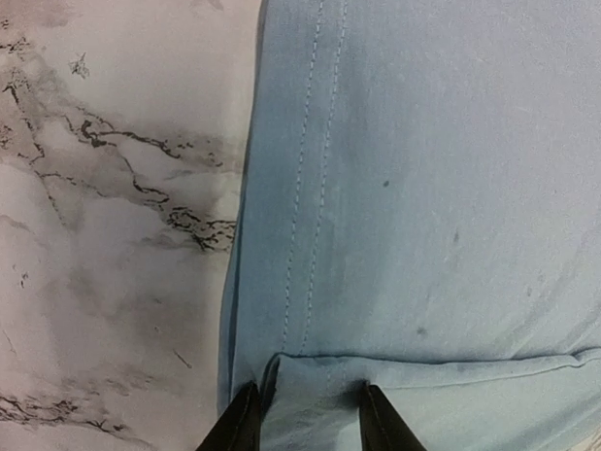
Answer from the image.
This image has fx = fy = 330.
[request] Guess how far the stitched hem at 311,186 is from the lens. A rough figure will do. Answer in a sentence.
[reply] The depth of the stitched hem at 311,186 is 9 cm.
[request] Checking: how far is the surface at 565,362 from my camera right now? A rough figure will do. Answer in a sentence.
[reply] The distance from the camera to the surface at 565,362 is 14 cm.
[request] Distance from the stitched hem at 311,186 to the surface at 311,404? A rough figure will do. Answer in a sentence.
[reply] In the real scene, the surface at 311,404 and the stitched hem at 311,186 are separated by 7 cm, point to point.
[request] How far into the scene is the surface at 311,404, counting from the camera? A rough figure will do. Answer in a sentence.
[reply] Judging by eye, the surface at 311,404 is 10 cm from the camera.
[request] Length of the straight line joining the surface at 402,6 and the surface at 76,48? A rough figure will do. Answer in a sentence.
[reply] A straight line from the surface at 402,6 to the surface at 76,48 would be 10 cm long.
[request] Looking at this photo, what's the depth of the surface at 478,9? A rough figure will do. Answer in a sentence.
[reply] From the viewpoint of this photo, the surface at 478,9 is 9 cm away.
